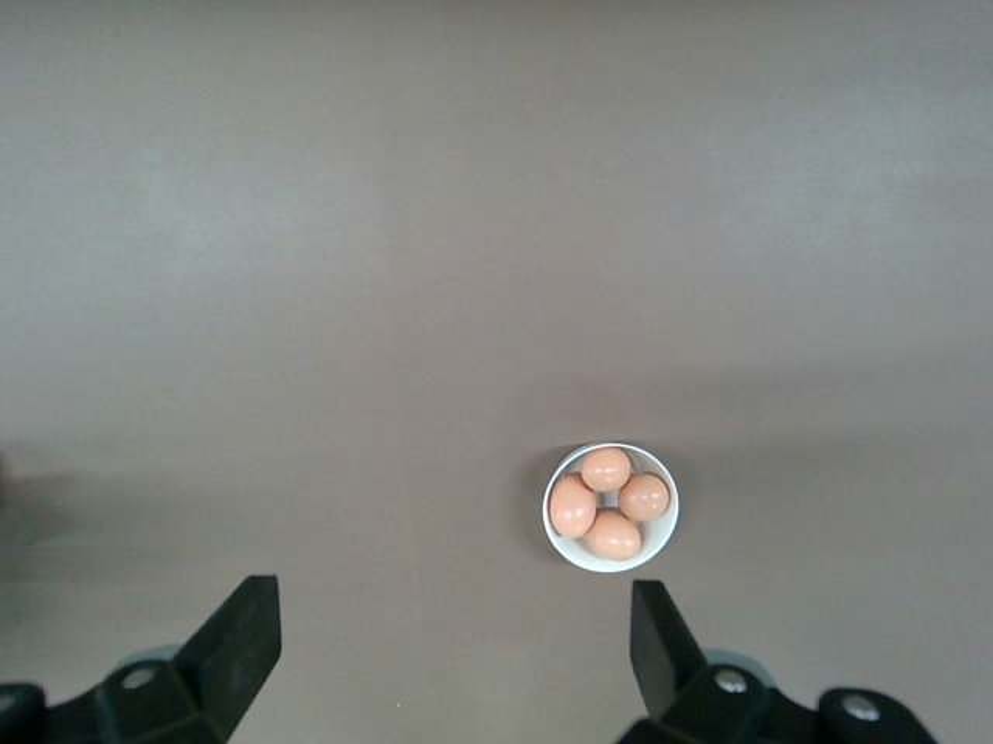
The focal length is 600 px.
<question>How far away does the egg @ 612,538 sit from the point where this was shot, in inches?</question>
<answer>The distance from the camera to the egg @ 612,538 is 20.2 inches.</answer>
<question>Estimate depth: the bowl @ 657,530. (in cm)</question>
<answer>The bowl @ 657,530 sits 52.8 centimetres from the camera.</answer>
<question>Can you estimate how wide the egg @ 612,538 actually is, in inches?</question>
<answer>The span of the egg @ 612,538 from edge to edge is 1.8 inches.</answer>
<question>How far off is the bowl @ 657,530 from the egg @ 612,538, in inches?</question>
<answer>The 3D distance between the egg @ 612,538 and the bowl @ 657,530 comes to 1.8 inches.</answer>
